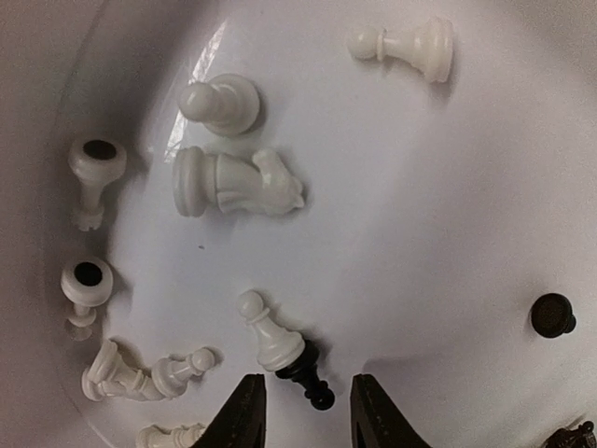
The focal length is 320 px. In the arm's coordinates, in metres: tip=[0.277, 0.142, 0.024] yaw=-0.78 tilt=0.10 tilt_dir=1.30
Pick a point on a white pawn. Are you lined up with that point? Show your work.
White pawn: at (425, 47)
Going straight down, the gripper lands at: (308, 391)
Gap right in the picture ~ 0.028 m
Gap up in the picture ~ 0.098 m
Picture right, in the arm's axes = (cos(yaw), sin(yaw)) = (cos(-0.78), sin(-0.78)) = (0.711, -0.703)
Picture up, in the arm's axes = (-sin(yaw), cos(yaw)) = (0.703, 0.711)
Move = gap right * picture right + gap up * picture up = 0.028 * (0.711, -0.703) + 0.098 * (0.703, 0.711) = (0.089, 0.050) m
Target = tip + move = (0.277, 0.142) + (0.089, 0.050) = (0.366, 0.192) m
Length of the move = sqrt(0.089**2 + 0.050**2) = 0.102 m
Lined up (within 0.02 m)? 0.102 >= 0.02, so no
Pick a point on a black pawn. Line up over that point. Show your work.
Black pawn: at (301, 371)
Going straight down, the gripper lands at: (308, 391)
Gap right in the picture ~ -0.002 m
Gap up in the picture ~ 0.009 m
Picture right, in the arm's axes = (cos(yaw), sin(yaw)) = (cos(-0.78), sin(-0.78)) = (0.711, -0.703)
Picture up, in the arm's axes = (-sin(yaw), cos(yaw)) = (0.703, 0.711)
Move = gap right * picture right + gap up * picture up = -0.002 * (0.711, -0.703) + 0.009 * (0.703, 0.711) = (0.005, 0.008) m
Target = tip + move = (0.277, 0.142) + (0.005, 0.008) = (0.282, 0.150) m
Length of the move = sqrt(0.005**2 + 0.008**2) = 0.009 m
Lined up already (within 0.02 m)? 0.009 < 0.02, so yes
